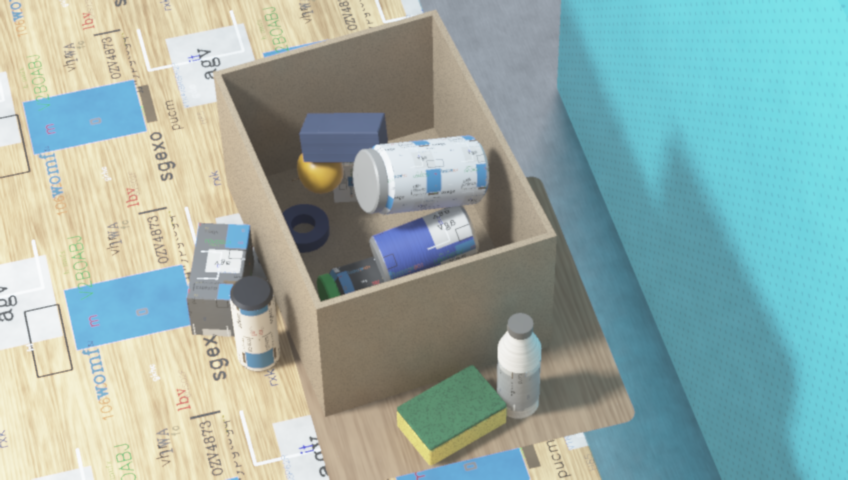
**Question:** Tell me the distance from the viewpoint to the can at 255,323. Tell me briefly.
**Answer:** Its depth is about 9.0 ft.

**Question:** Can you tell how far the surface at 518,299 is from the camera? Tell me briefly.
**Answer:** Estimated at 9.0 ft.

**Question:** What's the z-distance of the box at 217,276 from the camera? Tell me briefly.
**Answer:** Somewhere near 9.3 ft.

**Question:** Compute the depth of the surface at 507,196 in camera coordinates. Tell me briefly.
**Answer:** The depth is 9.2 ft.

**Question:** How far is it from the box at 217,276 over to the surface at 452,273? Tell me briefly.
**Answer:** Around 1.1 ft.

